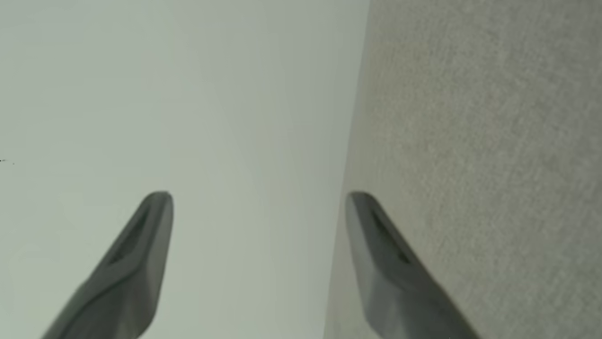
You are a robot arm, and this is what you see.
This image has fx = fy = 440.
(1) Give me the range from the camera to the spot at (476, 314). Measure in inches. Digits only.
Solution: 8.8
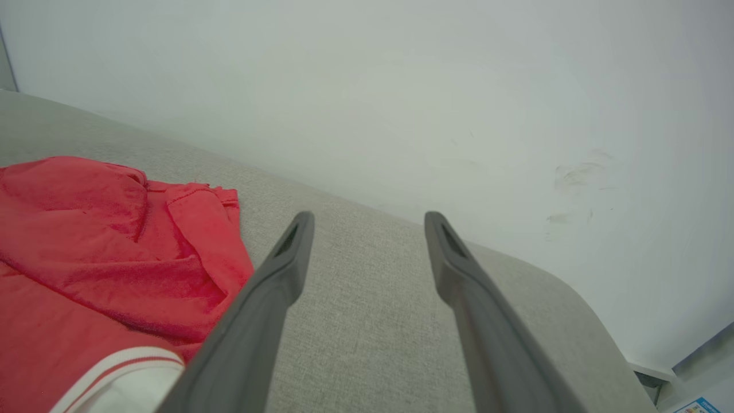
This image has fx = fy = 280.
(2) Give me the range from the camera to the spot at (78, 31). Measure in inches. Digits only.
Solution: 23.2
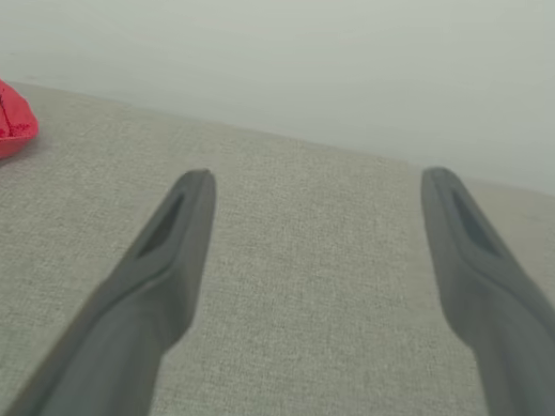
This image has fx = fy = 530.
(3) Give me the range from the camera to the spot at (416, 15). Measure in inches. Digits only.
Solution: 23.0
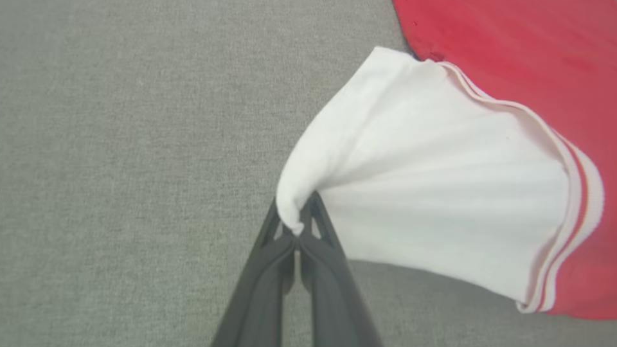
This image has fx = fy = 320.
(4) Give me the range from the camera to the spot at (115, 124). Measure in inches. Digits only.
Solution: 8.4
